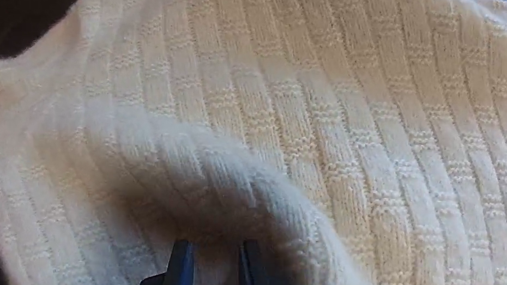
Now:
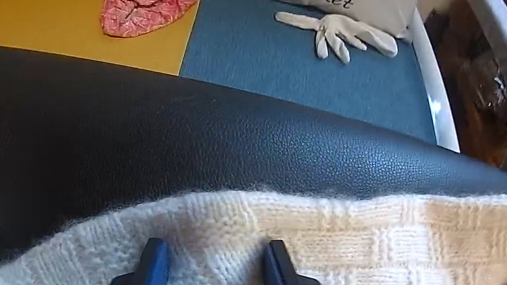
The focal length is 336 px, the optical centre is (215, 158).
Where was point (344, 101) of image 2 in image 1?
hidden
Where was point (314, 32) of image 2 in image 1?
out of view
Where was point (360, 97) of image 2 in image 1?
hidden
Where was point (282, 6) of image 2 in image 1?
out of view
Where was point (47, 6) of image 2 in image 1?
out of view
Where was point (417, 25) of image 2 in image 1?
out of view
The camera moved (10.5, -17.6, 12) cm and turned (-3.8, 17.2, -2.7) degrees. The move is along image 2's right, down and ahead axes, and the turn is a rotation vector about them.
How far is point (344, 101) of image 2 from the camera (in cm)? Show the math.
In image 1: hidden, so can't triangulate
Estimated depth ≈ 40.8 cm
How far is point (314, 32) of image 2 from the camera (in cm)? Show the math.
In image 1: out of view, so can't triangulate
Estimated depth ≈ 46.0 cm
